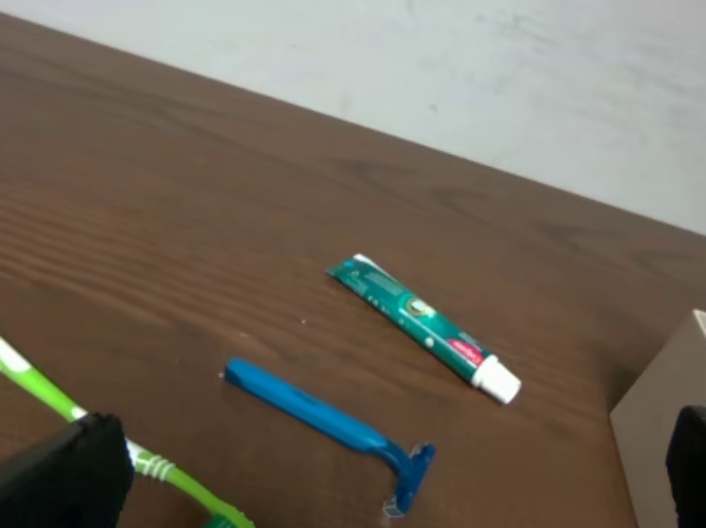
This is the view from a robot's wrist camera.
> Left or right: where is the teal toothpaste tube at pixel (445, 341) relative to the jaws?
Right.
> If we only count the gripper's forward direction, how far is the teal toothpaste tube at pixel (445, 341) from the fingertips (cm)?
20.9 centimetres.
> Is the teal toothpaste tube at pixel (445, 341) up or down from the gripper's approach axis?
Down.
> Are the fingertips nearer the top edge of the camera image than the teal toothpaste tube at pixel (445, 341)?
No.
